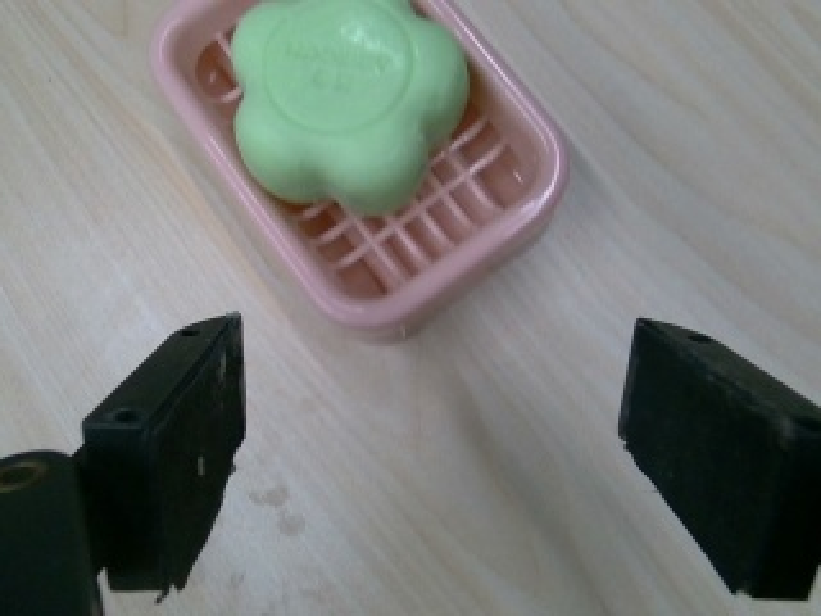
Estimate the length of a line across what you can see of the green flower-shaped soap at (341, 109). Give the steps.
True span ≈ 6.0 cm
Endpoints: (237, 109), (463, 109)
Apparent span = 463 - 237 = 226 px
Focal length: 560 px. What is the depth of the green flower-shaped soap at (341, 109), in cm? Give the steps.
Distance = focal length · true span / apparent span = 560 · 6.0 / 226 = 14.9 cm
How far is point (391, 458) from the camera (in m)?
0.18
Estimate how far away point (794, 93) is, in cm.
18.3
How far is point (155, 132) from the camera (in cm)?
20.2
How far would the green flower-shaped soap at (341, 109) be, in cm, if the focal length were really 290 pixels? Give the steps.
Distance = focal length · true span / apparent span = 290 · 6.0 / 226 = 7.7 cm
